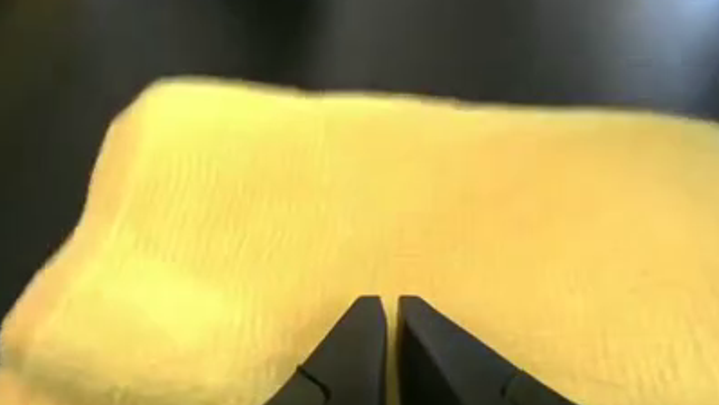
Is the point at <22, 129> or the point at <143, 239> the nearer one? the point at <143, 239>
Is the point at <551, 279> or the point at <369, 51> the nearer one? the point at <551, 279>
Is the point at <149, 308> or the point at <627, 94> the nearer one? the point at <149, 308>
how far away is the point at <143, 239> from the point at <499, 230> approx. 8.9cm
Does the gap between the lens and the point at <499, 230> exceed 30cm? Yes or no? no
